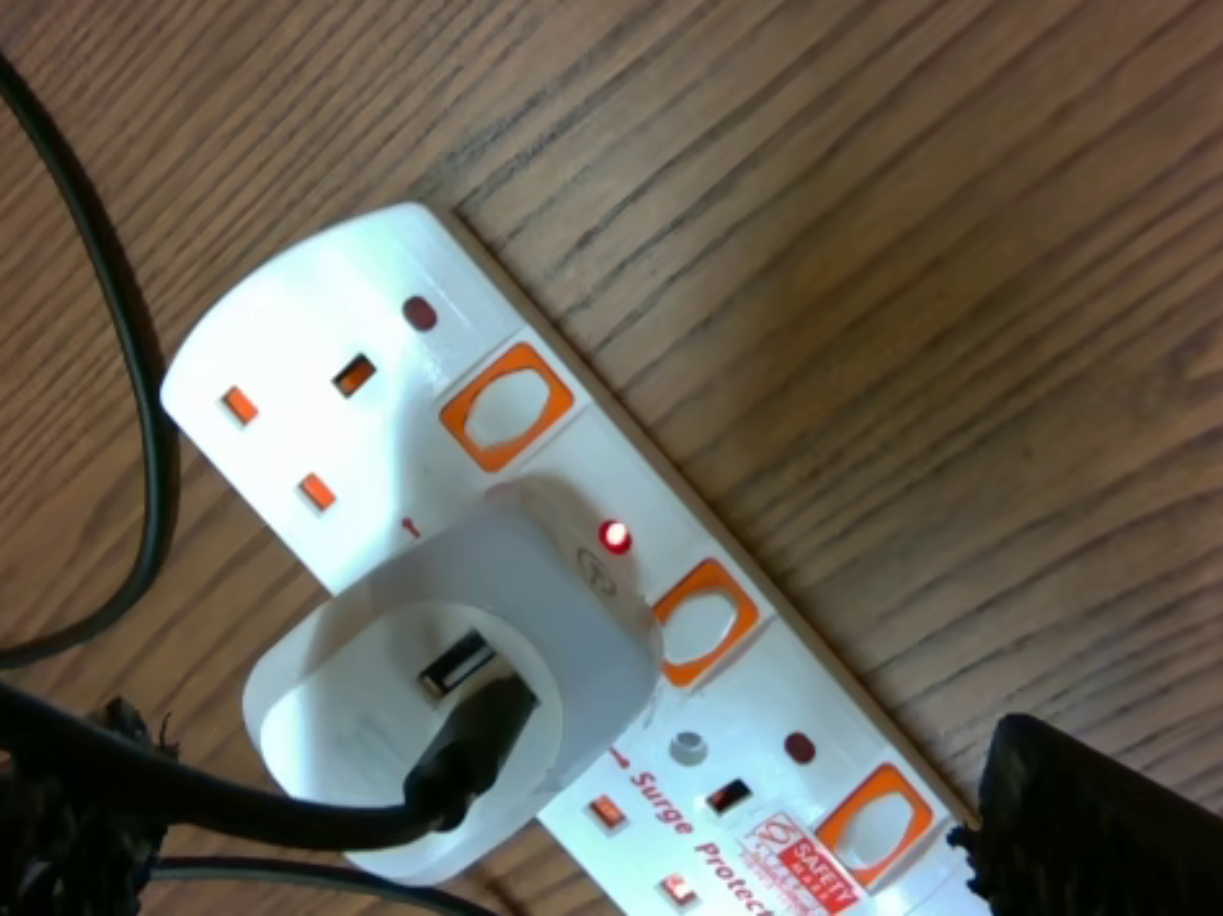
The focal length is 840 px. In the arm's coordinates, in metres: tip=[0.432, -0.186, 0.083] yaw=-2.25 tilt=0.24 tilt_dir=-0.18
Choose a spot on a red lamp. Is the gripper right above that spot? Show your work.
Red lamp: at (615, 535)
Where the gripper would land: (607, 623)
Offset right in the image ~ -0.001 m
Offset up in the image ~ 0.004 m
Image right, in the arm's axes = (cos(yaw), sin(yaw)) = (cos(-2.25), sin(-2.25)) = (-0.628, -0.778)
Image up, in the arm's axes = (-sin(yaw), cos(yaw)) = (0.778, -0.628)
Move = offset right * image right + offset up * image up = -0.001 * (-0.628, -0.778) + 0.004 * (0.778, -0.628) = (0.004, -0.002) m
New position = tip + move = (0.432, -0.186) + (0.004, -0.002) = (0.436, -0.188) m
Distance to move = sqrt(0.004**2 + (-0.002)**2) = 0.004 m
Lined up (within 0.02 m)? 0.004 < 0.02, so yes
